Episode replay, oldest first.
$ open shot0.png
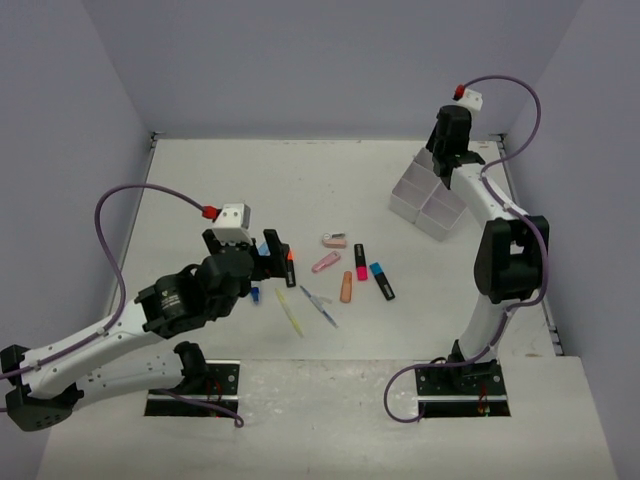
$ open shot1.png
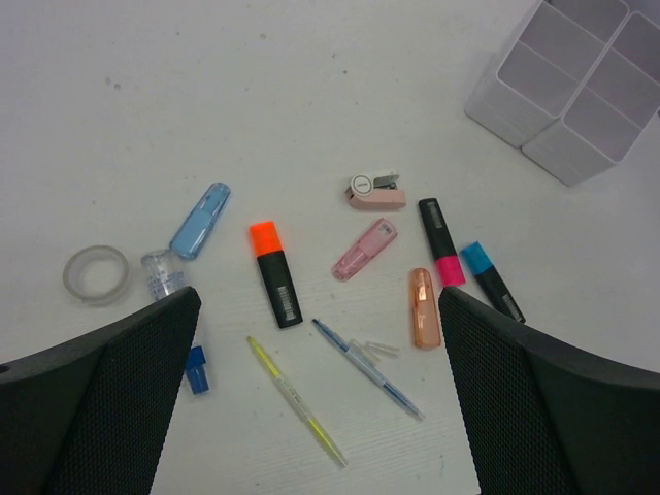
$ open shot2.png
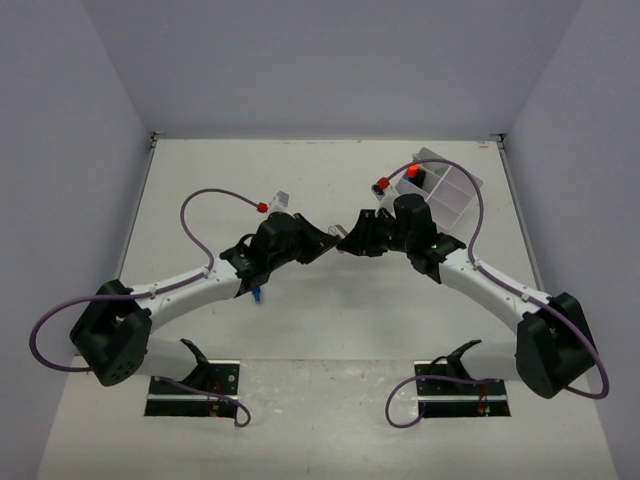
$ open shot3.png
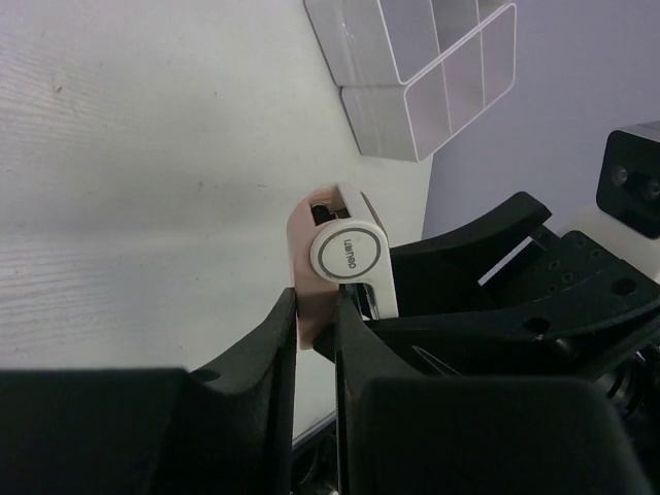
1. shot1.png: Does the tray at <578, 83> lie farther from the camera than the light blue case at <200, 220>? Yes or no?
Yes.
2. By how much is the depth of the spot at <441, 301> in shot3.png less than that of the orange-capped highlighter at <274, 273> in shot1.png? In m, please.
0.179 metres.
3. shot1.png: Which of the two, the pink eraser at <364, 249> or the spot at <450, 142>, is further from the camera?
The spot at <450, 142>.
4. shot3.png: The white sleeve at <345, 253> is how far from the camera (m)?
0.130 metres.
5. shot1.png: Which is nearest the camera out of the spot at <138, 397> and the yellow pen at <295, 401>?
The spot at <138, 397>.
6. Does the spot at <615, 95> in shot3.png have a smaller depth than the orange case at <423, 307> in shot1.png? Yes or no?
No.
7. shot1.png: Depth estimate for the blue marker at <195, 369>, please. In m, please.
0.336 metres.
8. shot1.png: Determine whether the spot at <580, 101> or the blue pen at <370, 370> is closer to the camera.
The blue pen at <370, 370>.
